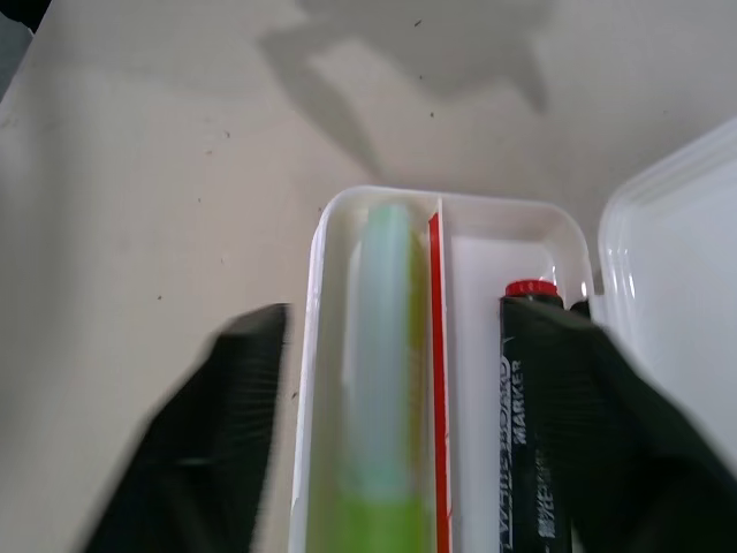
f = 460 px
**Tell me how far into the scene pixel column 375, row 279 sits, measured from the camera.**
approximately 14.8 centimeters

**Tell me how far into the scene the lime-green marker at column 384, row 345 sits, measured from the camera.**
approximately 14.2 centimeters

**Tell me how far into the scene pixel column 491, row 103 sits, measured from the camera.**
approximately 18.5 centimeters

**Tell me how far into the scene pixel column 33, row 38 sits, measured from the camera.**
approximately 16.2 centimeters

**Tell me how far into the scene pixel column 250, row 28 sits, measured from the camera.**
approximately 17.7 centimeters

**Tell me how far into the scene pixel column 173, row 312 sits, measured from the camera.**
approximately 14.0 centimeters

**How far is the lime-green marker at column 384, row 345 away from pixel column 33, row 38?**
approximately 16.6 centimeters

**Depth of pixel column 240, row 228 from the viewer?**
approximately 15.2 centimeters

